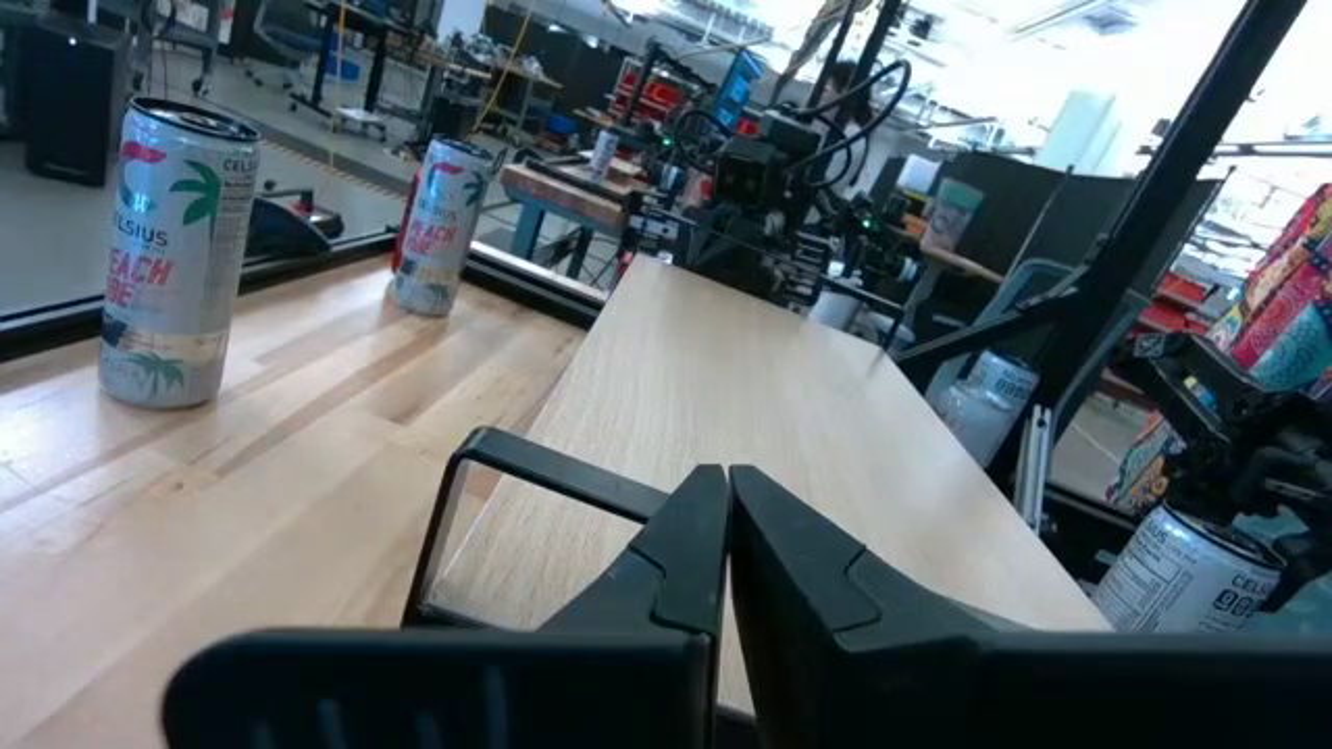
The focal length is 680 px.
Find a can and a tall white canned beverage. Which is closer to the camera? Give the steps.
Can: pixel (188, 169), depth ≈ 31.9 cm
Tall white canned beverage: pixel (454, 169), depth ≈ 57.4 cm
Compare the depths: 31.9 < 57.4
Answer: can
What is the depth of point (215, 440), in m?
0.36
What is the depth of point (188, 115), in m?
0.33
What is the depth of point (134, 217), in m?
0.32
